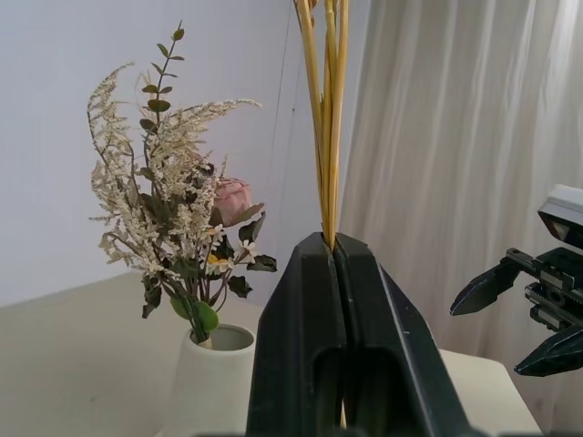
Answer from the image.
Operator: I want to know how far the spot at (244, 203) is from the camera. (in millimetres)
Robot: It's 276 mm away.
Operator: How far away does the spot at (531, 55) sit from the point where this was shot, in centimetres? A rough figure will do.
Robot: It's 107 cm away.
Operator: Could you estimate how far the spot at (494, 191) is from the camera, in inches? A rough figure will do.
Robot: 45 in or so.
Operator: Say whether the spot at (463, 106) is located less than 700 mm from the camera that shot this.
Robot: No.
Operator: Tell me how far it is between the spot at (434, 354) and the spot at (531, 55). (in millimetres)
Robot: Close to 1337 mm.
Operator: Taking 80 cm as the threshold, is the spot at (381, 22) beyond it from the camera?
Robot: Yes.
